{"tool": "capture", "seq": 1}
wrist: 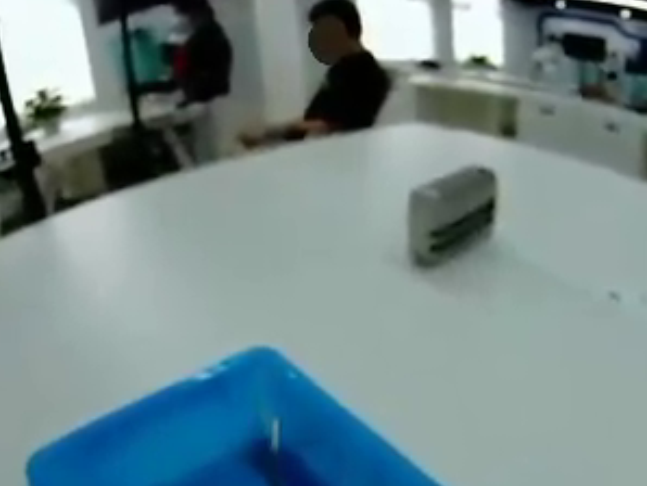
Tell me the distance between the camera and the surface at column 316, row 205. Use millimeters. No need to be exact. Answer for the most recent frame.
About 556mm.
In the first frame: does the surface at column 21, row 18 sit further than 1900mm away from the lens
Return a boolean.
True
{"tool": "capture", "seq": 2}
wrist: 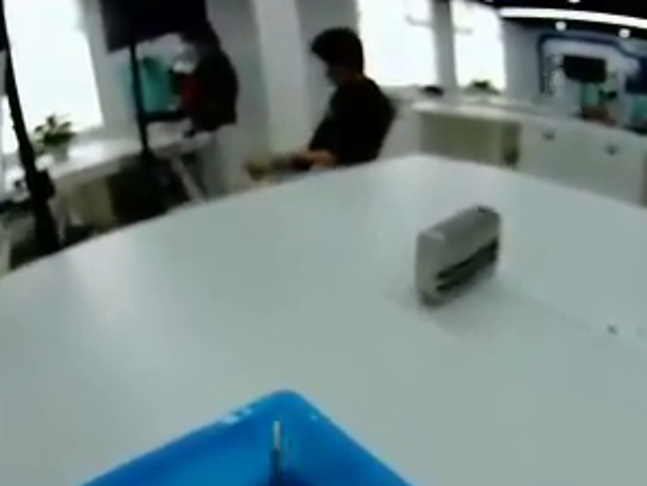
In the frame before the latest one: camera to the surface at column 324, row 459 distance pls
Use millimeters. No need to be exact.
It's roughly 177mm from the lens.
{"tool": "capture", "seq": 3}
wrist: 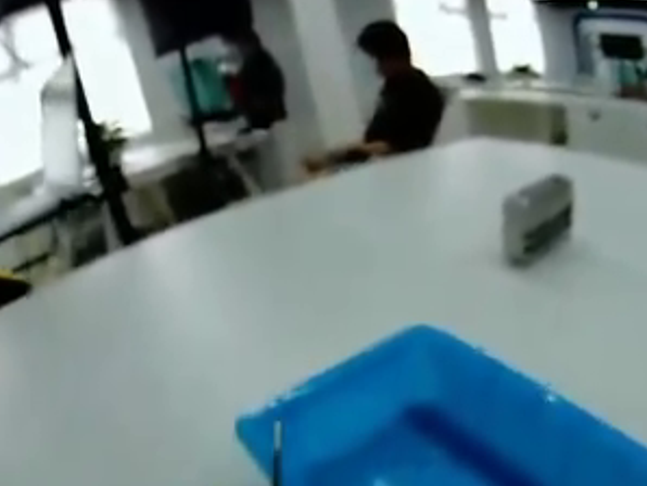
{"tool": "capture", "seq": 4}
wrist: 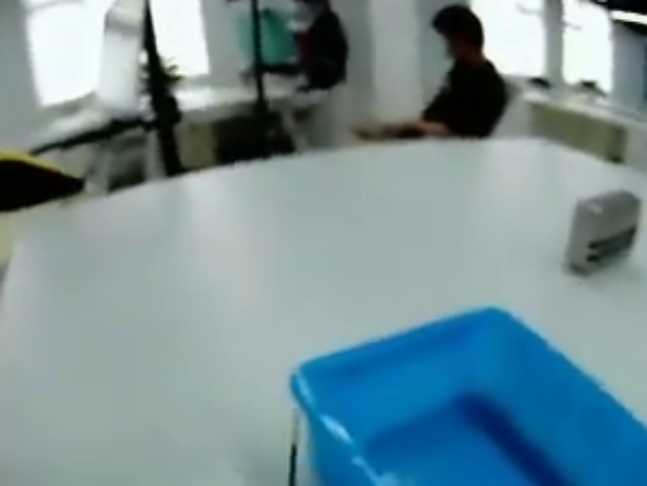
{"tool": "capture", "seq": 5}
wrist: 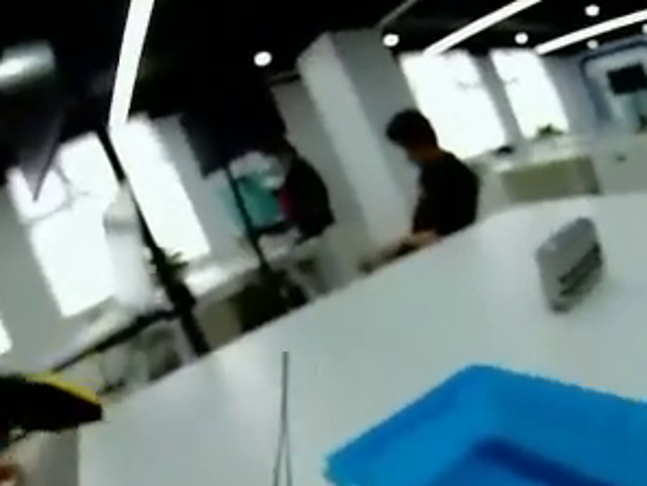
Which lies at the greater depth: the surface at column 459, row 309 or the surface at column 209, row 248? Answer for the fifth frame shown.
Looks like the surface at column 209, row 248.
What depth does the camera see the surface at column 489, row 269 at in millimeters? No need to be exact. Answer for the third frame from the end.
425mm from the camera.
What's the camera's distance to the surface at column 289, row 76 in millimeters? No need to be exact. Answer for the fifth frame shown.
Around 4894mm.
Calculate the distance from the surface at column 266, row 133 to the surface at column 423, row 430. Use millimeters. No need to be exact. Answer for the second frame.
About 4618mm, straight-line.
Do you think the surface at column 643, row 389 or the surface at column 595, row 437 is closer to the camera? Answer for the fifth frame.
The surface at column 595, row 437 is in front.
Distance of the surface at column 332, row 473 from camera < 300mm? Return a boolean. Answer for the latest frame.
True
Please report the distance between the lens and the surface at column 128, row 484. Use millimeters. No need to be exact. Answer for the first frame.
It's about 171mm away.
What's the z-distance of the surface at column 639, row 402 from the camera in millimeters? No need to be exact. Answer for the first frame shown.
Around 228mm.
